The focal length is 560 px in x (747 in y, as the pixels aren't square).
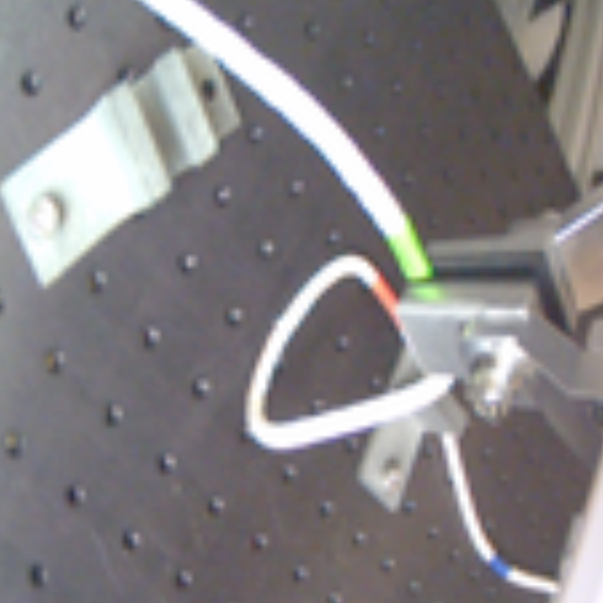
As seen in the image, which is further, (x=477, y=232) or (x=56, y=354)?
(x=477, y=232)

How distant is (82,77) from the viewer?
178 mm

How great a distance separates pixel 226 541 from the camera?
0.694 ft

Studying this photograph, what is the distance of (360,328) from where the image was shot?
0.832 ft

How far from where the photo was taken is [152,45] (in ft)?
0.64

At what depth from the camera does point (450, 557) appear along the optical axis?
30.2cm

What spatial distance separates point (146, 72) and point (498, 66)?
0.761ft

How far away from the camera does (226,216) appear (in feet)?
0.70

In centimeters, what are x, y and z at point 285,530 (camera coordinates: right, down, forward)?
(-0.7, 7.3, 22.8)

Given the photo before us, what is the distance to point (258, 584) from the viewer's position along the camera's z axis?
8.67 inches

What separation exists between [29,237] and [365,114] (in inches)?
6.19

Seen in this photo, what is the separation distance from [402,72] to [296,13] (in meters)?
0.07

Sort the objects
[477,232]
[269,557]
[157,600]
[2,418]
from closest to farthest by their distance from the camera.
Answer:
1. [2,418]
2. [157,600]
3. [269,557]
4. [477,232]

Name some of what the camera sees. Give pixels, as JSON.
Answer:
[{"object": "cable", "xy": [296, 120]}]

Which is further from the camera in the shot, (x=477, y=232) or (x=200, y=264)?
(x=477, y=232)

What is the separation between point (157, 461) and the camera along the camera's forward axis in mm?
195

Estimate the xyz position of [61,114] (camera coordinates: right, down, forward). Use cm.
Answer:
(-8.1, -4.7, 17.4)

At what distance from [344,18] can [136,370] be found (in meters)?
0.15
